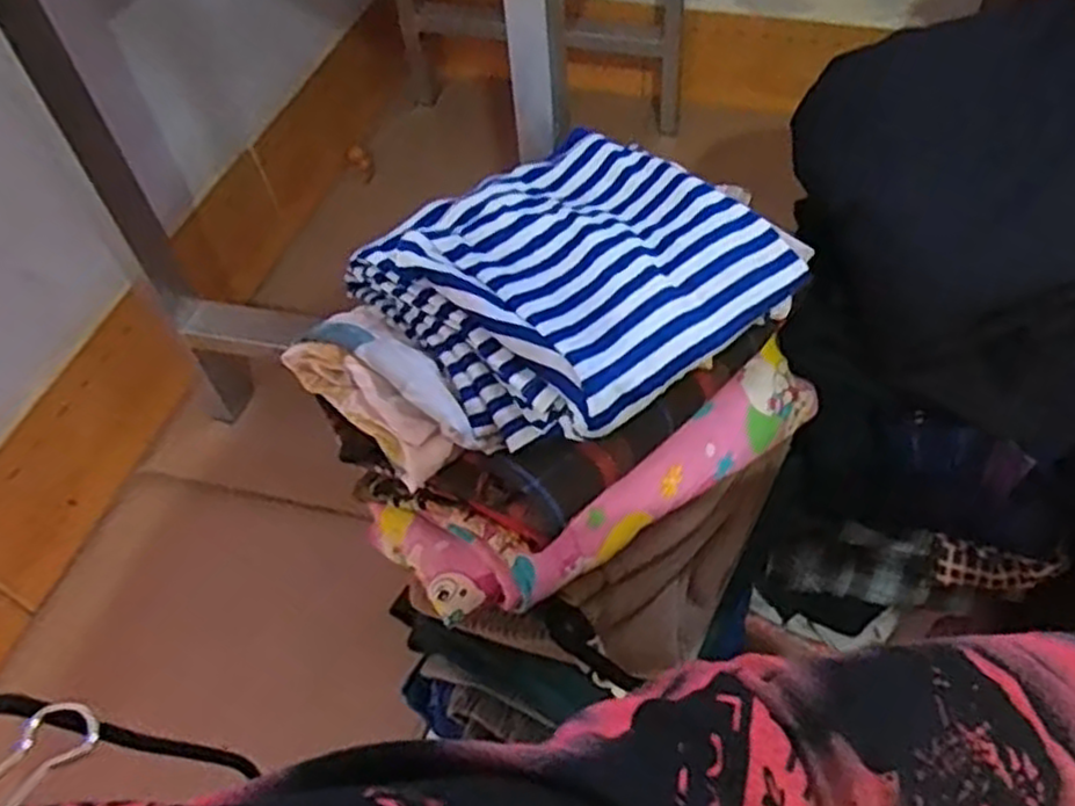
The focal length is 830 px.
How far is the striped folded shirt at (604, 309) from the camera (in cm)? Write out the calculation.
Edges: (473, 437), (768, 218)
Physical size ≈ 23.7 cm
Apparent size = √((768 − 473)² + (437 − 218)²) = 367 px
Distance = focal length × physical size / apparent size = 830 × 23.7 / 367 = 53.6 cm
